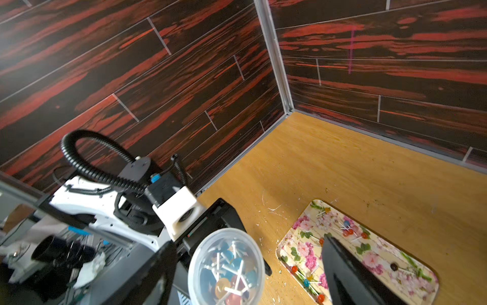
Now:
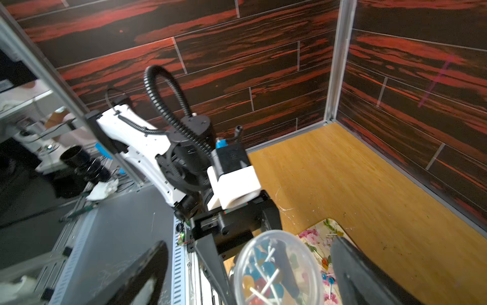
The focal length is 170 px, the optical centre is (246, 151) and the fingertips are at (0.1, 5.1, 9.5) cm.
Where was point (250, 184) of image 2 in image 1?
[186, 203]
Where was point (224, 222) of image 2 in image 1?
[189, 245]
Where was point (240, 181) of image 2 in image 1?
[177, 204]
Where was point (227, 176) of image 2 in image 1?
[163, 205]
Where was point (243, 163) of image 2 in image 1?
[176, 187]
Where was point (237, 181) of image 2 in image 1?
[175, 205]
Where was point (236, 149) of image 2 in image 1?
[167, 178]
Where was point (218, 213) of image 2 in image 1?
[182, 239]
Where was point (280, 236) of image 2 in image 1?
[226, 233]
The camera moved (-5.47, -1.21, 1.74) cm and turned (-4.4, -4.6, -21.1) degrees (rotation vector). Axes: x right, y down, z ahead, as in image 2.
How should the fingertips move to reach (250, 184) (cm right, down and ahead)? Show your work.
Same point in image 1: (186, 203)
Lens distortion: small
Without the rotation = (186, 203) rotated by (4.4, 4.6, 21.1) degrees = (190, 167)
Disparity in x = 190 − 250 = -60 px
Pixels from centre = 190 − 246 = -56 px
Depth = (focal length × move right − pixels from centre × move ahead) / disparity = (170 × (-5.47) − (-56) × 1.74) / (-60) = (-929.9 − (-97.44)) / (-60) = -832.46 / (-60) = 13.9 cm
Right of the camera ≈ 0.3 cm
Down from the camera ≈ 2.5 cm
From the fingertips = (right, down, depth) − fingertips = (0.3, 2.5, 13.9) − (0.1, 5.1, 9.5) = (0.2, -2.6, 4.4) cm
Is that point where the fingertips would close? no
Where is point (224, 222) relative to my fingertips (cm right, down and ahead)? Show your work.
Same point in image 1: (189, 245)
Lens distortion: small
Without the rotation = (189, 245) rotated by (4.4, 4.6, 21.1) degrees = (180, 204)
Disparity in x = 180 − 224 = -44 px
Pixels from centre = 180 − 246 = -66 px
Depth = (focal length × move right − pixels from centre × move ahead) / disparity = (170 × (-5.47) − (-66) × 1.74) / (-44) = (-929.9 − (-114.84)) / (-44) = -815.06 / (-44) = 18.5 cm
Right of the camera ≈ -2.4 cm
Down from the camera ≈ 7.3 cm
From the fingertips = (right, down, depth) − fingertips = (-2.4, 7.3, 18.5) − (0.1, 5.1, 9.5) = (-2.5, 2.2, 9.0) cm
Is that point where the fingertips would close? no
